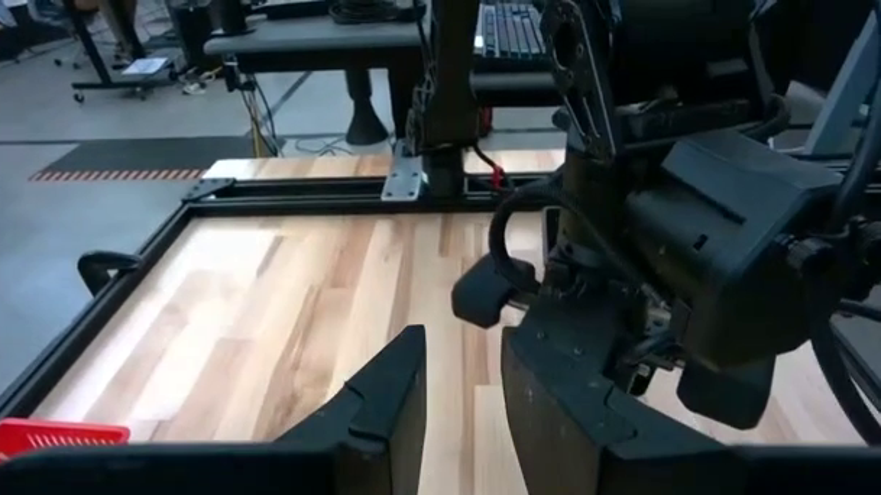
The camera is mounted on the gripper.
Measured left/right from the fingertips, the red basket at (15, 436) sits 31.8 centimetres left.
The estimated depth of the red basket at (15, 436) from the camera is 34.9 centimetres.
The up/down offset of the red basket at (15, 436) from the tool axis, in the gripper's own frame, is 18.5 centimetres down.
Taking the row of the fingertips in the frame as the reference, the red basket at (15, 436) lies below it.
